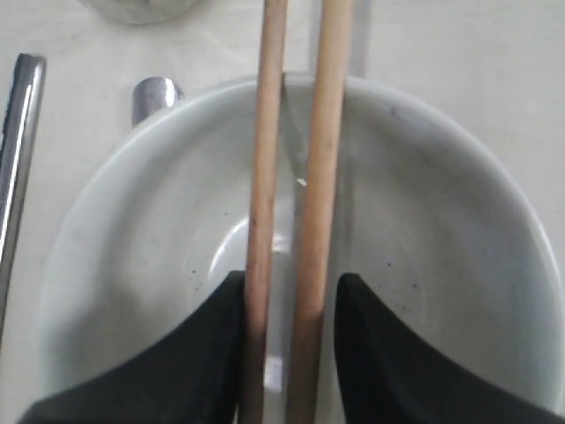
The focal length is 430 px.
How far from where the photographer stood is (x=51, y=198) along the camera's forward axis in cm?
17.3

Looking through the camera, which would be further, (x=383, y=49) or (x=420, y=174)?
(x=383, y=49)

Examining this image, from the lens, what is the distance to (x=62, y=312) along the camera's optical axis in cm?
11.0

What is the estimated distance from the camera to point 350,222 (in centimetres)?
15.1

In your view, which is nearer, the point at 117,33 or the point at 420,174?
the point at 420,174

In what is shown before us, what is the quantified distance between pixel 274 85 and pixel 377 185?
55 mm

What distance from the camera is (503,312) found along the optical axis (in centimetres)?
11.4

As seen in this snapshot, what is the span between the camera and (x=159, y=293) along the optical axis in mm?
140

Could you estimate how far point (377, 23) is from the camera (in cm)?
16.3

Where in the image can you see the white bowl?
(459, 247)

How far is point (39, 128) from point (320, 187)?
0.133 metres

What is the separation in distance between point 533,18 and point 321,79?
0.103 metres

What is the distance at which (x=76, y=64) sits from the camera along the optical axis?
176 mm

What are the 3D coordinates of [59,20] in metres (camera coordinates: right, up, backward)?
(-0.090, 0.071, -0.179)

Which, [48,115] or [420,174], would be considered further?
[48,115]

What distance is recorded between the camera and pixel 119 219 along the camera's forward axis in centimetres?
12.3

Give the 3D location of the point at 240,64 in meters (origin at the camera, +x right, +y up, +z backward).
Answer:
(-0.016, 0.050, -0.168)

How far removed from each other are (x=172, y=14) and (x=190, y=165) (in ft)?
0.225
